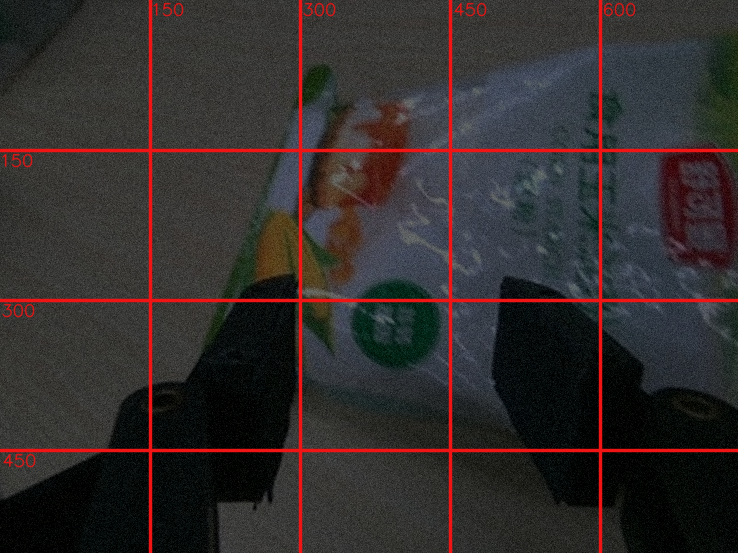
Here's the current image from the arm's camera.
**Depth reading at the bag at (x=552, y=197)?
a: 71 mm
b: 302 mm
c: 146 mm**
c

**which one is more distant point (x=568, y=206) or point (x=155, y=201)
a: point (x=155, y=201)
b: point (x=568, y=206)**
a

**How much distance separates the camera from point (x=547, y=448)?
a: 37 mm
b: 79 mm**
b

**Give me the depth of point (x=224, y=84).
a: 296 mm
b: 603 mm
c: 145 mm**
a

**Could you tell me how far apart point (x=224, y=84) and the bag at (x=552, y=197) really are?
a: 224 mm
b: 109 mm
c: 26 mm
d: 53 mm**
a

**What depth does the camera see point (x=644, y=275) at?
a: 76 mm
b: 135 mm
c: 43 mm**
b

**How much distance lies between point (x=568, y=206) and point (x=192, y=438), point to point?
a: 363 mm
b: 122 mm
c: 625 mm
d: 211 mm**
b

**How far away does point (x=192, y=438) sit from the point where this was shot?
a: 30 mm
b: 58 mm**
b

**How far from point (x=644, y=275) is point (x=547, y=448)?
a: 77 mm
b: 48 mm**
a

